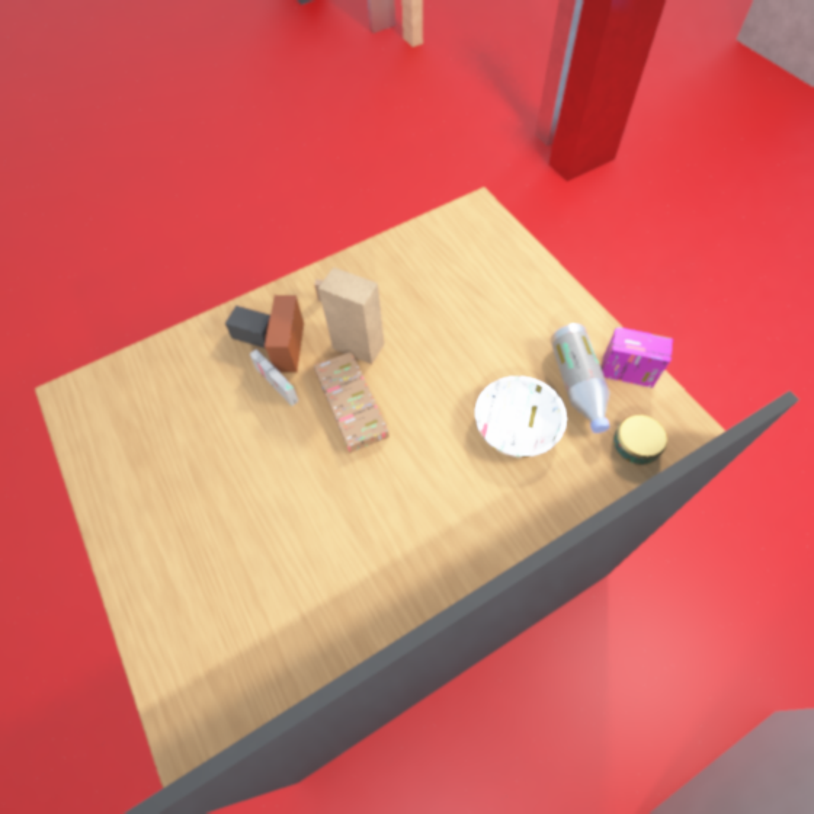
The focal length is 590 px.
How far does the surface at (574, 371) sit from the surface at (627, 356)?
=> About 0.09 m
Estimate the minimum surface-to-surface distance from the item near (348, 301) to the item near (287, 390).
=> About 0.12 m
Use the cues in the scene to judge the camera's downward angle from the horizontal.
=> About 60 degrees
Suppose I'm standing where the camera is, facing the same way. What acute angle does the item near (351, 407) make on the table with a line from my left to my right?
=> About 67 degrees
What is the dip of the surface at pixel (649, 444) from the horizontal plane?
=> About 0 degrees
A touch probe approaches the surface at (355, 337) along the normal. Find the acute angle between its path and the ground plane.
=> About 0 degrees
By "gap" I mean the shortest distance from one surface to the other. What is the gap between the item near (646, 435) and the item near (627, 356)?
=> About 0.08 m
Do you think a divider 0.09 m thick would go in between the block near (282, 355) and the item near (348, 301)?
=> No
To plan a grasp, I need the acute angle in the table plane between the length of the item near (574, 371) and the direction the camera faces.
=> About 5 degrees
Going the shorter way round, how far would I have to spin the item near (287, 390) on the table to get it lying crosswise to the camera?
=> About 47 degrees
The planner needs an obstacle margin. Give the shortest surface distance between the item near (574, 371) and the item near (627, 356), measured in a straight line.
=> About 0.01 m
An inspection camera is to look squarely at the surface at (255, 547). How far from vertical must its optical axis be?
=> About 0 degrees
